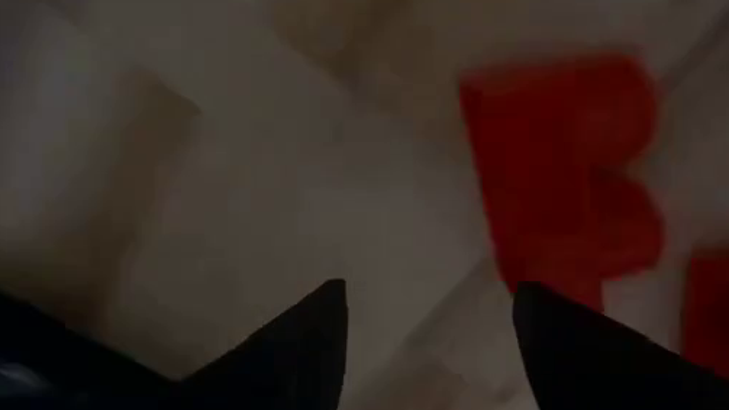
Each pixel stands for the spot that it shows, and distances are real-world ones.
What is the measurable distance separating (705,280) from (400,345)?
0.11 m

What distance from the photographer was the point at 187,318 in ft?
0.59

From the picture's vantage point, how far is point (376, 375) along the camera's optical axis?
181 millimetres

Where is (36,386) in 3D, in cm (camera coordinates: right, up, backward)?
(-11.8, -6.5, -17.2)

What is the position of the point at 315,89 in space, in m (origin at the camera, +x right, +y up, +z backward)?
(-0.014, 0.034, -0.141)

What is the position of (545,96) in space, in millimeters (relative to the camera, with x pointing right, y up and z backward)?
(47, 28, -120)

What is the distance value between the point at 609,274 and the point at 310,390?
0.10 meters

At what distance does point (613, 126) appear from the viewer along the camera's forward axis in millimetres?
121

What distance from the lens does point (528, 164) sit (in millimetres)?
120

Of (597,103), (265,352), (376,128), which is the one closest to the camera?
(265,352)

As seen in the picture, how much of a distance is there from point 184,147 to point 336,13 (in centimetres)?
6.4

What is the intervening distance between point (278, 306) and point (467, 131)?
0.09 metres

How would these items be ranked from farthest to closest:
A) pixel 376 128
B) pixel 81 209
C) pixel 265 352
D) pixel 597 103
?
pixel 81 209 > pixel 376 128 > pixel 597 103 > pixel 265 352

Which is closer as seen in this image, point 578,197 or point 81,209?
point 578,197

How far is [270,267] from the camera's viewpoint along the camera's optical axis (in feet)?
0.55

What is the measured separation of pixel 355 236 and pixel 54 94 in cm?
10.3

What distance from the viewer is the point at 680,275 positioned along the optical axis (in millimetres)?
151

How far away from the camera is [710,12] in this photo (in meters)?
0.12

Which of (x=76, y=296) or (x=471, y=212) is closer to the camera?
(x=471, y=212)

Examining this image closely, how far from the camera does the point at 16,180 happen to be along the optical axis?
0.17m

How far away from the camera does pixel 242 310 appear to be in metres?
0.18

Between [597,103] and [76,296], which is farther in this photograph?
[76,296]

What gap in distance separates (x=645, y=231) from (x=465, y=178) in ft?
0.18
